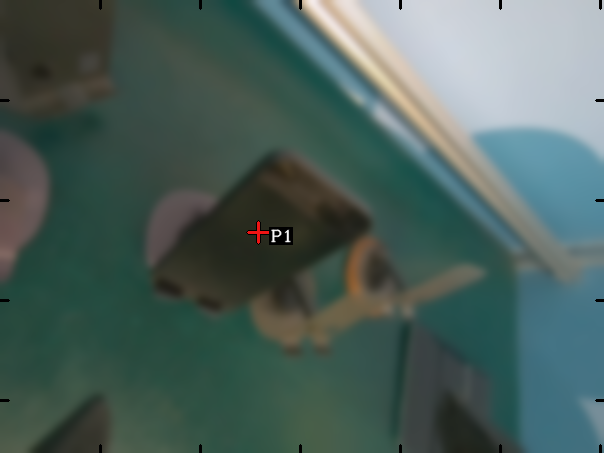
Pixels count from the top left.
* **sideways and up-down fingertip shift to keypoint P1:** 0.007m to the left, 0.004m up
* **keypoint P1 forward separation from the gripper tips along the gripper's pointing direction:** 0.093m
